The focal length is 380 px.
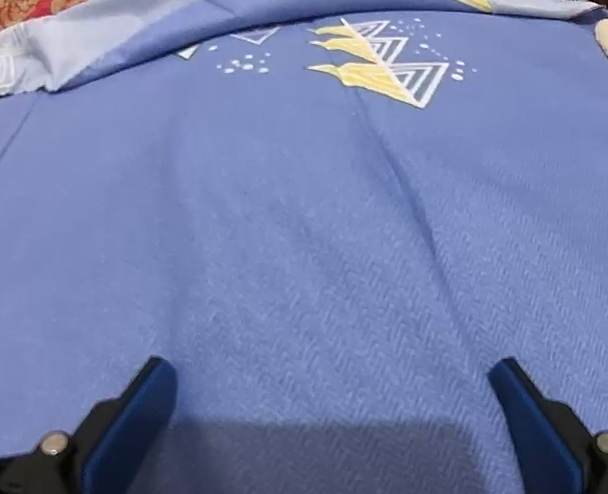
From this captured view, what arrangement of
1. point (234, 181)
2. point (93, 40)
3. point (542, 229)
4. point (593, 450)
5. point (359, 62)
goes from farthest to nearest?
point (93, 40) > point (359, 62) > point (234, 181) > point (542, 229) > point (593, 450)

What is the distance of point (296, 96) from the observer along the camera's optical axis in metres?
0.19

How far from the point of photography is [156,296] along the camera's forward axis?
4.80 inches

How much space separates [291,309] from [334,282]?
0.02 metres

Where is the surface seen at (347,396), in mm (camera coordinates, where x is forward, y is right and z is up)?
(94, 11, -39)

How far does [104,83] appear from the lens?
9.95 inches

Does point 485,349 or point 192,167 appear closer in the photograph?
point 485,349

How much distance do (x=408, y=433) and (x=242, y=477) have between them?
0.04m

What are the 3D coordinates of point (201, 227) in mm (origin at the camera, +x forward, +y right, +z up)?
(138, -38, 7)

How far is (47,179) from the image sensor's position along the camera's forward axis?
181 mm

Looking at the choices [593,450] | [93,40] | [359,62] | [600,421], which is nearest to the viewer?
[593,450]

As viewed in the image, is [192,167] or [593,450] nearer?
[593,450]

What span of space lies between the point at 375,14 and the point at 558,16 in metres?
0.25

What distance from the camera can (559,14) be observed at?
306 mm

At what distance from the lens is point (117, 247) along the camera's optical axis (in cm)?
13.9

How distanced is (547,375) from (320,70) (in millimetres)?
201

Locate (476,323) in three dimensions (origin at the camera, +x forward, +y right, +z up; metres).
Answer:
(0.103, 0.051, -0.023)

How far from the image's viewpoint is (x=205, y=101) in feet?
0.66

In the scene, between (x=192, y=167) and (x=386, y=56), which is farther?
(x=386, y=56)

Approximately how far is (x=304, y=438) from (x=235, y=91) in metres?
0.19

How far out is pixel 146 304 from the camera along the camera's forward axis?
0.12 m

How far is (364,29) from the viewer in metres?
0.26

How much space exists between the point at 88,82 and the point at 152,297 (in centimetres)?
24.9
